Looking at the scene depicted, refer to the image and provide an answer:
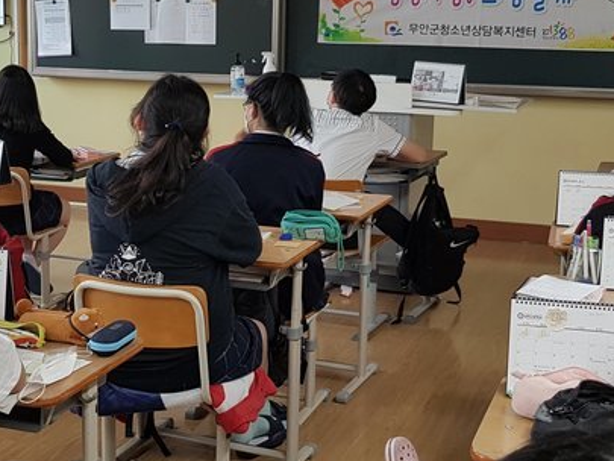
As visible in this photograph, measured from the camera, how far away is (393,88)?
5.68 metres

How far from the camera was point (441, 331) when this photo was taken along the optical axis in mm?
5376

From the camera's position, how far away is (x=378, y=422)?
424 centimetres

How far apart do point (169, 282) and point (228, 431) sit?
19.1 inches

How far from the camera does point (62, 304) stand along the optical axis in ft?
16.7

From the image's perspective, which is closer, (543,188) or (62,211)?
(62,211)

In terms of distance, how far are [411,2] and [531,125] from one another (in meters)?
1.05

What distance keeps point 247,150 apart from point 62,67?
13.7 ft

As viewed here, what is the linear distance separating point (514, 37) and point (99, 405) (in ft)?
14.9

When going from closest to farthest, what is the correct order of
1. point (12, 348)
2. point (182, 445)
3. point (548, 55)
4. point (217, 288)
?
point (12, 348)
point (217, 288)
point (182, 445)
point (548, 55)

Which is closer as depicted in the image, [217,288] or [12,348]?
[12,348]

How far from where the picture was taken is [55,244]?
18.1 ft

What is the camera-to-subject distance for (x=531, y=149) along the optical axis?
711 cm

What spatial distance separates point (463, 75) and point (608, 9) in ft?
4.42

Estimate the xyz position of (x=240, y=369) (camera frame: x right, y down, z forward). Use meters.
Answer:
(-0.19, 0.39, 3.21)

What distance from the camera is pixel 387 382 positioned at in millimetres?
4670

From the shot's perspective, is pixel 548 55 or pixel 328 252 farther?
pixel 548 55

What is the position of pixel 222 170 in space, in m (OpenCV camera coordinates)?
(-0.24, -0.17, 3.15)

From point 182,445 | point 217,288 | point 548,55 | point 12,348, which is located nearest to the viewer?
point 12,348

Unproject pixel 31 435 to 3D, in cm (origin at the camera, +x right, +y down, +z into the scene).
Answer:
(-98, 73, 394)

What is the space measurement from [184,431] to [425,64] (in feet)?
8.78

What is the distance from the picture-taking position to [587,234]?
11.5 ft

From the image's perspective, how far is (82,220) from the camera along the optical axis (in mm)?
7548
